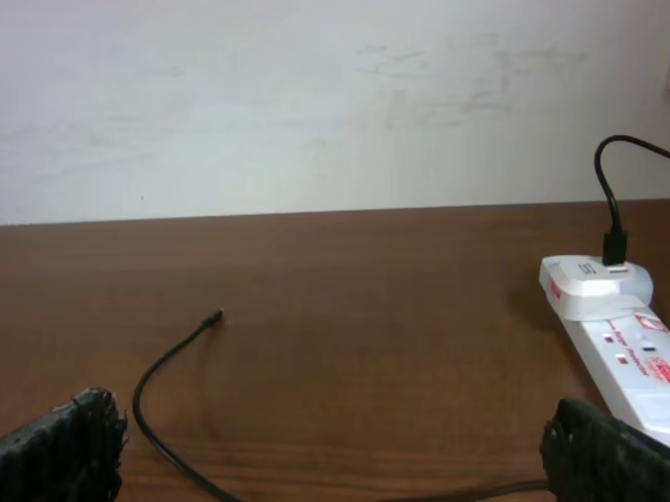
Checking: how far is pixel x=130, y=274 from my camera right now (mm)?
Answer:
522 mm
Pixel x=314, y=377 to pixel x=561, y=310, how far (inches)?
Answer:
7.8 in
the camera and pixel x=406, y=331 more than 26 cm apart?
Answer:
Yes
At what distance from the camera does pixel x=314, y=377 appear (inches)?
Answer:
13.8 in
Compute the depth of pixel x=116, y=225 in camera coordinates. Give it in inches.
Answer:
25.9 in
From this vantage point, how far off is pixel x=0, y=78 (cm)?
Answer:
58.4 cm
